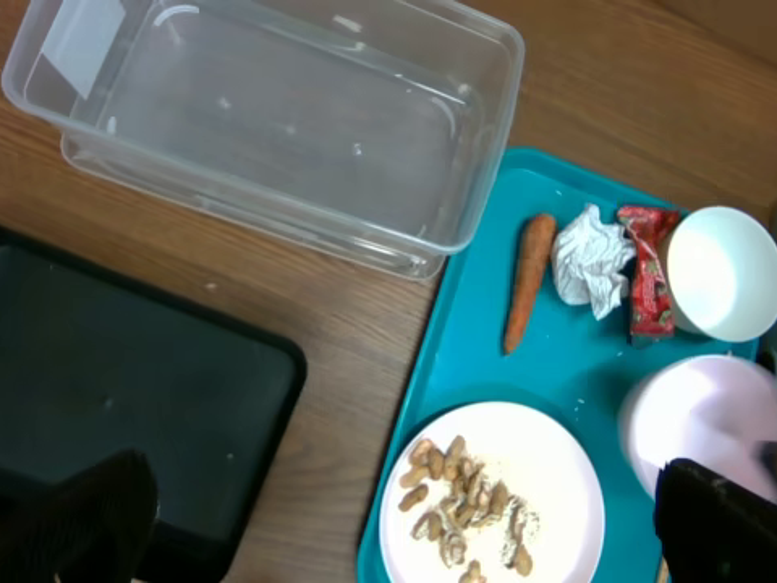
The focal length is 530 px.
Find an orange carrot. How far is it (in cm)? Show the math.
Location: (541, 229)
Edges: (509, 353), (544, 214)
Size in the image = √((544 − 509)² + (353 − 214)²) = 143 px
Real size ≈ 12.2 cm
Depth = focal length × real size ÷ size in the image = 530 × 12.2 ÷ 143 = 45.2 cm
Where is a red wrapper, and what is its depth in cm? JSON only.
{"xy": [649, 221], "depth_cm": 47.6}
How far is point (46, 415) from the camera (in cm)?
38.7
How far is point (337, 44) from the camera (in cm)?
46.3
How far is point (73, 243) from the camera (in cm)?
40.9
